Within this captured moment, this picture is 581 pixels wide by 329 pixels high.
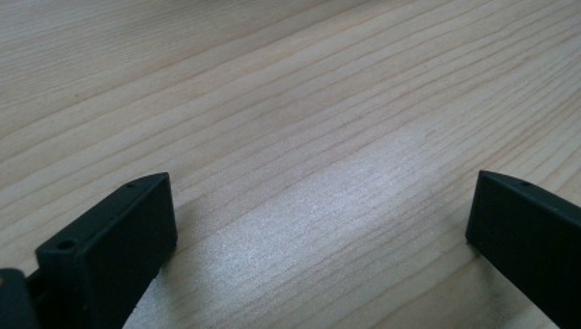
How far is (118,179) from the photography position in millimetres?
141

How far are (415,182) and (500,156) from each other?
0.150 feet

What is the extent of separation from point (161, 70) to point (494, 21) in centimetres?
20.3

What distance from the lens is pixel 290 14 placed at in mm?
192

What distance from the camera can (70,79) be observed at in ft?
0.56

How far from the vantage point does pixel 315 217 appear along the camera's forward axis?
0.13 m

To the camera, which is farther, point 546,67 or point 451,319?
point 546,67

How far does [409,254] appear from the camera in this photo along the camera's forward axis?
12.4 centimetres

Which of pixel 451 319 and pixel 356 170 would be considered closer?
pixel 451 319

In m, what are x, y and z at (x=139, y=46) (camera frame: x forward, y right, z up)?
(0.180, -0.090, 0.070)

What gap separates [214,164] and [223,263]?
46mm

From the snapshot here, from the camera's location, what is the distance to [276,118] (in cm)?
15.6

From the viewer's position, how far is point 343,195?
0.448 feet

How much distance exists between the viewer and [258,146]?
0.486 ft

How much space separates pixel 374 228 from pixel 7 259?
15.4 cm

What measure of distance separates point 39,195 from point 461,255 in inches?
7.36

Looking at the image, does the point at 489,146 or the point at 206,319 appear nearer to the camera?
the point at 206,319

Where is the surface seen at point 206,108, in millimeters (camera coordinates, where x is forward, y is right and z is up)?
(159, -44, 29)

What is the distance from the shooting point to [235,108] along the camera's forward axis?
15.9 cm

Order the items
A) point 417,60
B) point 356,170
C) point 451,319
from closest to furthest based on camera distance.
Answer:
1. point 451,319
2. point 356,170
3. point 417,60

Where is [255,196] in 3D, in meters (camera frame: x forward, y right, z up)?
(0.136, -0.016, -0.014)

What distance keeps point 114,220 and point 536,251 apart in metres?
0.10

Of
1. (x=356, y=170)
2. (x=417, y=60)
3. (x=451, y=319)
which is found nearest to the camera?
(x=451, y=319)
